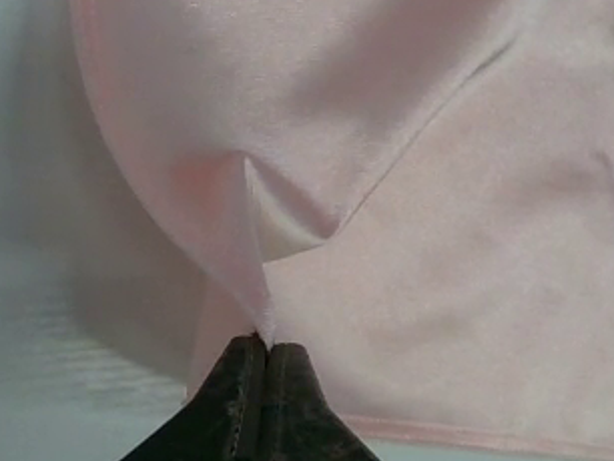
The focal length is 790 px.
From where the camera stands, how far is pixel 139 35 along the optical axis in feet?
0.635

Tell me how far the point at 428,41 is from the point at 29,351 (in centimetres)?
14.1

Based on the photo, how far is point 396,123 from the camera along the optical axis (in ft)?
0.763

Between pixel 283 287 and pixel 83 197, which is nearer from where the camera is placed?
pixel 83 197

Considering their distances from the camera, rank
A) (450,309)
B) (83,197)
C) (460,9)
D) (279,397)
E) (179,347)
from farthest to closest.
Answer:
(450,309) > (460,9) > (179,347) > (83,197) > (279,397)

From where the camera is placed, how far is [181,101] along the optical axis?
200 millimetres

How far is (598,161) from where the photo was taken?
11.03 inches

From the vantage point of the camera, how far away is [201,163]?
0.674 ft

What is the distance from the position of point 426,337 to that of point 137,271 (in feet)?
0.332

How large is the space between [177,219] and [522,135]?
0.399ft

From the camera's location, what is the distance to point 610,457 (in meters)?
0.326

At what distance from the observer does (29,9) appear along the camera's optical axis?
0.180 m

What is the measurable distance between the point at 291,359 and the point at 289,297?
0.316 feet

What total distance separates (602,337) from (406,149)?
124mm

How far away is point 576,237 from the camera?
0.927ft

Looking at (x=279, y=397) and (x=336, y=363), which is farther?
(x=336, y=363)

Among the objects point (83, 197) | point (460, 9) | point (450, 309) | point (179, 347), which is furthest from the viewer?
point (450, 309)

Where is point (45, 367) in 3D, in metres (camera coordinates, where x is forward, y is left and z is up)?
(0.195, 0.066, -0.035)

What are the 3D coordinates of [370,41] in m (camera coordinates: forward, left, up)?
(0.223, -0.018, 0.053)

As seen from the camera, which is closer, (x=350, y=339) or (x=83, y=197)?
(x=83, y=197)

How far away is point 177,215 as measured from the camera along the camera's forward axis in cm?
20.6

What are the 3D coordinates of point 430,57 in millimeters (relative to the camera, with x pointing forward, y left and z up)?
(234, -36, 51)

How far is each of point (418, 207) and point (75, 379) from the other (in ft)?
0.374
